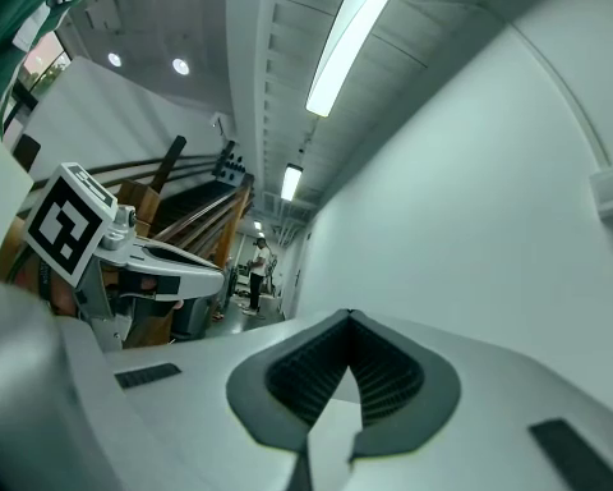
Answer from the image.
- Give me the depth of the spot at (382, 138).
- 130.7 centimeters
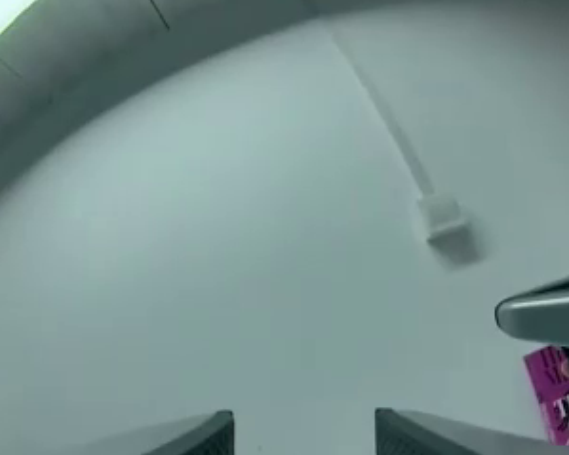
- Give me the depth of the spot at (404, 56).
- 79.5 centimeters
